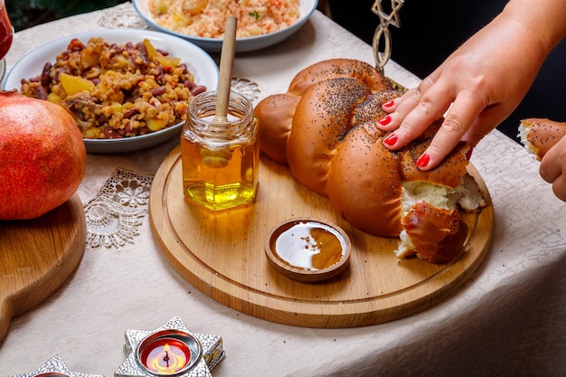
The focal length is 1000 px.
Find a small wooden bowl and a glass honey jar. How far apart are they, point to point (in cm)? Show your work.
Small wooden bowl: at (307, 249), depth: about 86.0 cm
Glass honey jar: at (220, 153), depth: about 89.4 cm
Difference across the image: about 11.5 cm
Depth difference = 89.4 - 86.0 = 3.4 cm
Distance = sqrt(difference across the image^2 + depth difference^2) = sqrt(11.5^2 + 3.4^2) = 12.0 cm
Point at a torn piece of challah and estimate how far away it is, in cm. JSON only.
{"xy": [363, 160], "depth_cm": 87.8}
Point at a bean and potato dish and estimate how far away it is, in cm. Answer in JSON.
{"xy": [117, 87], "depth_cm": 99.5}
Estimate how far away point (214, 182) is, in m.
0.911
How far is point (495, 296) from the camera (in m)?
0.866
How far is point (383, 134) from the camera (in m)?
0.897
